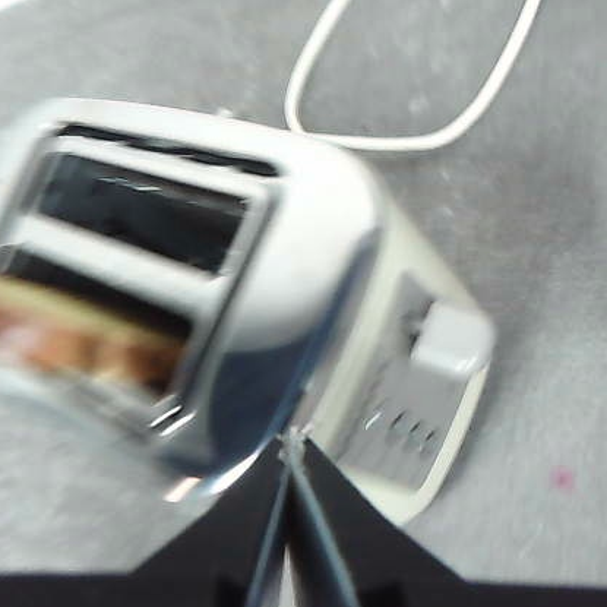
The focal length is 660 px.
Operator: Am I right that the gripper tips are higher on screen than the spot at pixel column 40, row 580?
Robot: Yes.
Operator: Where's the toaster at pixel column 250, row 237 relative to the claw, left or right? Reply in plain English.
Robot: left
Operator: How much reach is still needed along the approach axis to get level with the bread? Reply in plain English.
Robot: 10.6 cm or so.
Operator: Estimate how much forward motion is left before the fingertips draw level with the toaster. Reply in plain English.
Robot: Approx. 13.8 cm.
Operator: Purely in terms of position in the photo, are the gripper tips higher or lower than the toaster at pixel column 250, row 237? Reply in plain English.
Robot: In the photo, the gripper tips appear lower than the toaster at pixel column 250, row 237.
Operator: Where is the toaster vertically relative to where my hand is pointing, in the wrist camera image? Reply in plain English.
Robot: It's 1.0 cm up.
